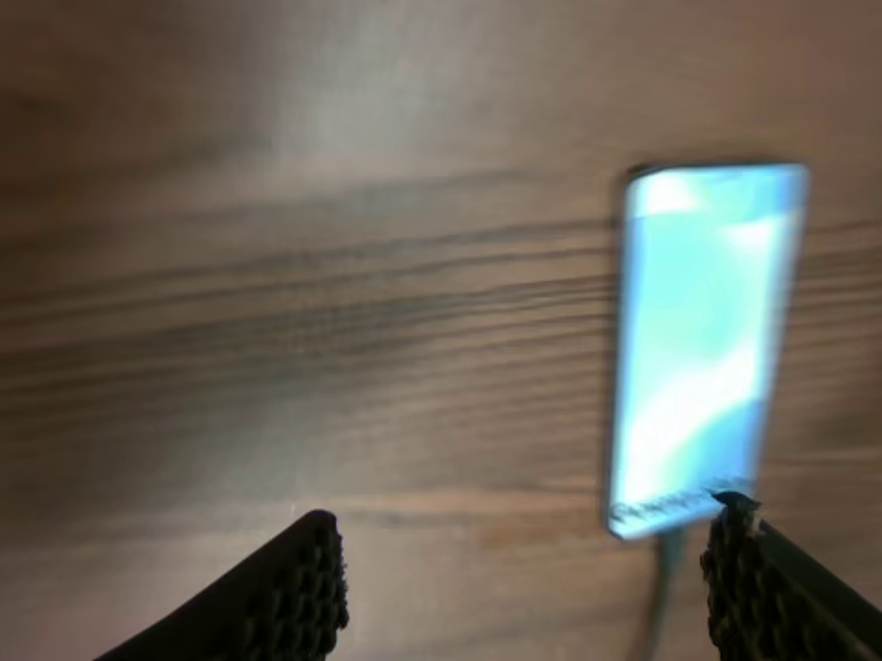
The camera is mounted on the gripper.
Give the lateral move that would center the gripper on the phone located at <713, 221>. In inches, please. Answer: right: 3.0in
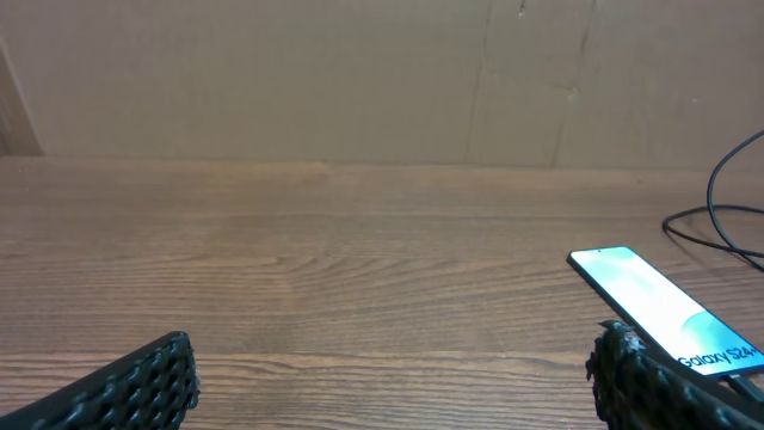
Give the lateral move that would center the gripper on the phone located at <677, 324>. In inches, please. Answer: right: 9.8in
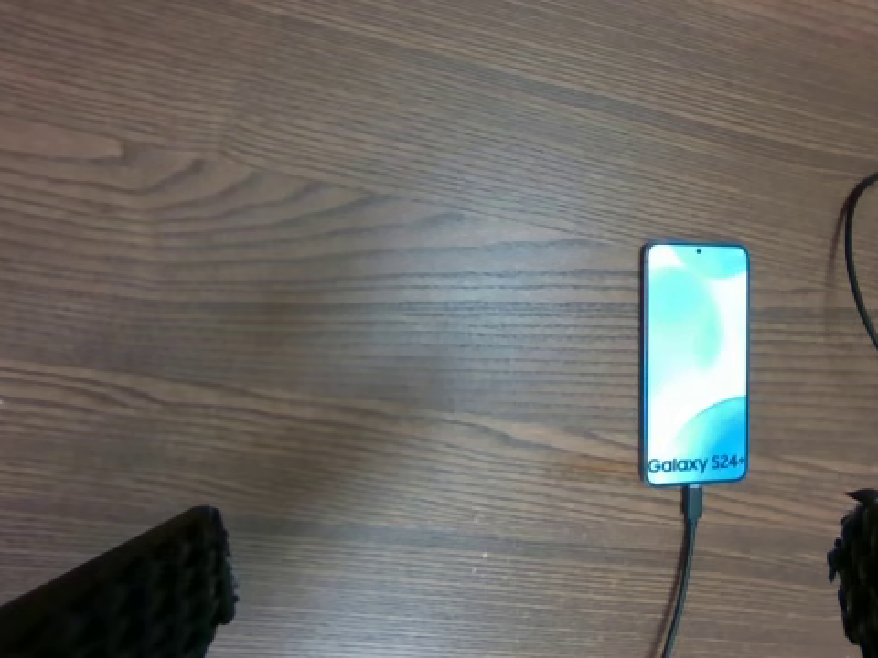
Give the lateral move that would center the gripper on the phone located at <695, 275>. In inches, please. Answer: right: 4.6in
